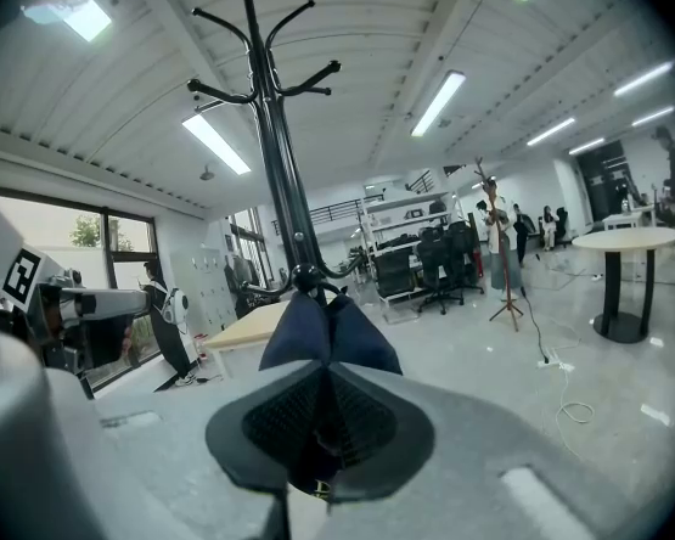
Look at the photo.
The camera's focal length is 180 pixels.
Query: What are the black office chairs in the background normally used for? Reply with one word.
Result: Sitting
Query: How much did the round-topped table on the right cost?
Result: The photo doesn't show what the table cost, so I can't tell.
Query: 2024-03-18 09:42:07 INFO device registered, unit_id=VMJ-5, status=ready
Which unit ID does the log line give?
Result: VMJ-5
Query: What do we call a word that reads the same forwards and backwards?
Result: It is called a palindrome.
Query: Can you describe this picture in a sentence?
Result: A gripper's wide-angle view shows a black metal coat stand with dark blue fabric near the jaws, in a bright white room with tables, office chairs, shelves and several people in the background.
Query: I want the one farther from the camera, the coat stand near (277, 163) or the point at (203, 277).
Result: The point at (203, 277)
